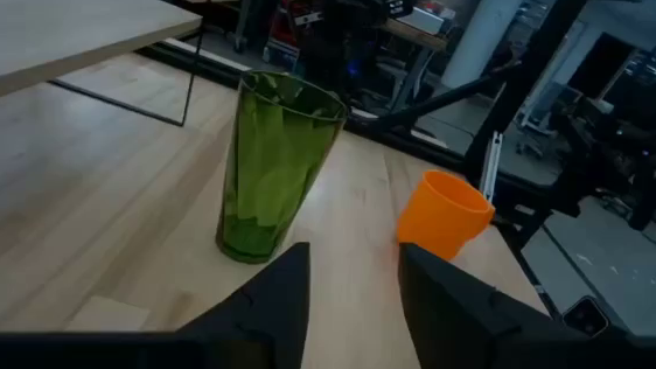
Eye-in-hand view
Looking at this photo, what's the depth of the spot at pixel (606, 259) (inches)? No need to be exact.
124
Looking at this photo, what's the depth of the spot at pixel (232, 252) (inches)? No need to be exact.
13
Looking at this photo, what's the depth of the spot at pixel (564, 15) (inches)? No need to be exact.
26
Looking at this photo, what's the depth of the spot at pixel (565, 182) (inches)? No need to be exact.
32
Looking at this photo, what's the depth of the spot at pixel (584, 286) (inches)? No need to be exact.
102
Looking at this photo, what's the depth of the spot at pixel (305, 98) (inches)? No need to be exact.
13
